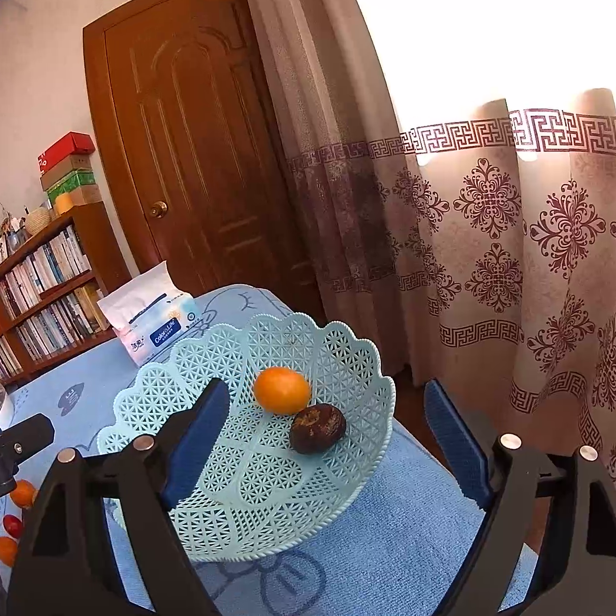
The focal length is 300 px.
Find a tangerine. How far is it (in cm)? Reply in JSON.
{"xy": [280, 389], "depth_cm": 20.9}
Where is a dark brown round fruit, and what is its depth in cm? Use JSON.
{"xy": [318, 426], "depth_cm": 17.9}
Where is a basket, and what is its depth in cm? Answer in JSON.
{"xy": [261, 496], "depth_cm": 16.5}
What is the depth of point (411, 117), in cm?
45.8
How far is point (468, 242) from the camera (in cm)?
48.9
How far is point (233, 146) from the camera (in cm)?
105.9
